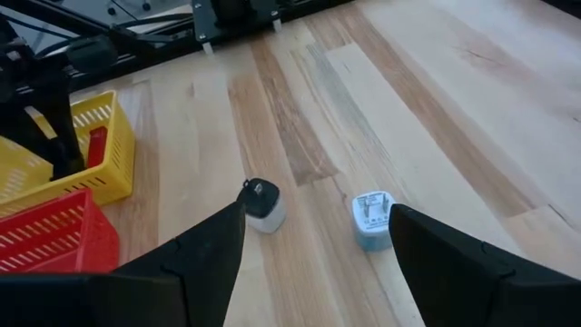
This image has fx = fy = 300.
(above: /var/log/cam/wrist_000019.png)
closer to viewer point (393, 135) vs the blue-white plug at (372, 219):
The blue-white plug at (372, 219)
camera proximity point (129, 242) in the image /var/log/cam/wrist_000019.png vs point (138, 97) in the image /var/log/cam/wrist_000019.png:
Point (129, 242) in the image /var/log/cam/wrist_000019.png
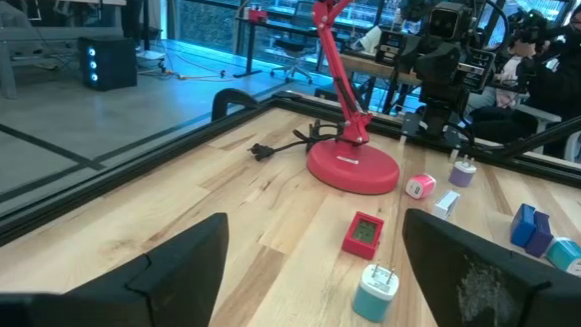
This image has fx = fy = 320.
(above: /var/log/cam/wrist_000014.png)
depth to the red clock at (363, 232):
37 cm
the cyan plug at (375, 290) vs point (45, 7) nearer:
The cyan plug at (375, 290)
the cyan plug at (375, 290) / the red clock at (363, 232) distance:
11 cm
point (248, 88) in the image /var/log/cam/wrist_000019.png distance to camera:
37 cm
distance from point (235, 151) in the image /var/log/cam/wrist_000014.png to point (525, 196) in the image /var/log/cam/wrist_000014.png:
50 cm
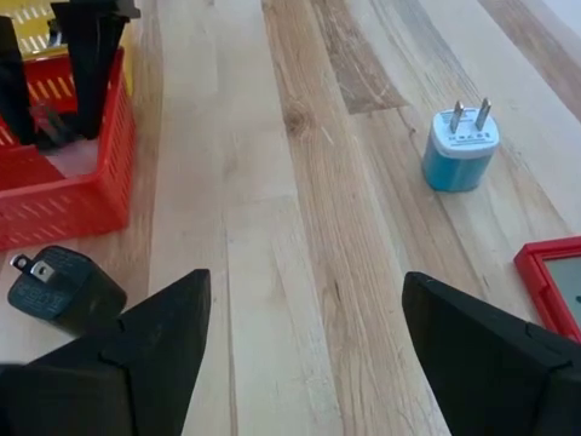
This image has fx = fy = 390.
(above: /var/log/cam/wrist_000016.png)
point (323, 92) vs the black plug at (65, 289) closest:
The black plug at (65, 289)
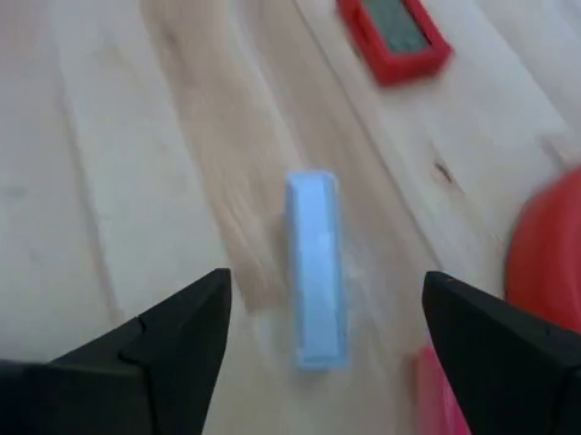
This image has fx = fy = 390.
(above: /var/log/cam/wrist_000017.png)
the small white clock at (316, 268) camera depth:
12 cm
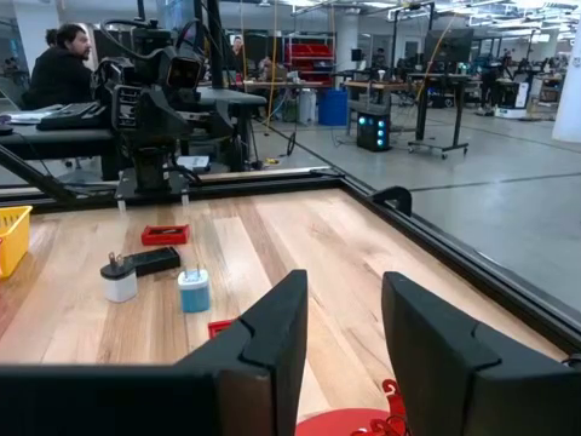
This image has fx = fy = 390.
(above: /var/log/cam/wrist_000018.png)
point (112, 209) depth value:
70 cm
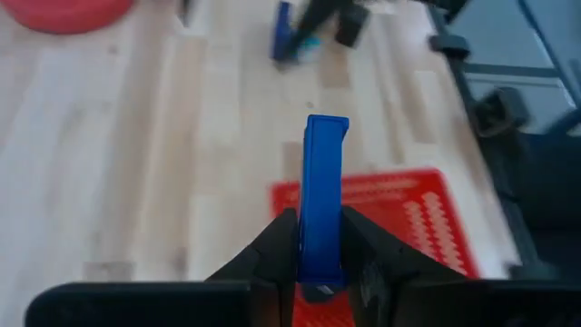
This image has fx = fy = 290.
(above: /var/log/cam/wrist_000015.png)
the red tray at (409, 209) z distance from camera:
29 cm
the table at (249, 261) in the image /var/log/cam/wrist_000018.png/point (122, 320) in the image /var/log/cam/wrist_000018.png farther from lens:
The table at (249, 261) in the image /var/log/cam/wrist_000018.png
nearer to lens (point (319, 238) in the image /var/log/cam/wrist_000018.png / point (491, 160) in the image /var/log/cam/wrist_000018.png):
Point (319, 238) in the image /var/log/cam/wrist_000018.png
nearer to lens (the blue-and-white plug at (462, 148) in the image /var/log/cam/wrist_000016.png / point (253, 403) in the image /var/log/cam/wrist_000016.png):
Point (253, 403) in the image /var/log/cam/wrist_000016.png
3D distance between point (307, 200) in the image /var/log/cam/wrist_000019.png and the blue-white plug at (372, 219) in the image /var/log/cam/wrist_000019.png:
7 cm
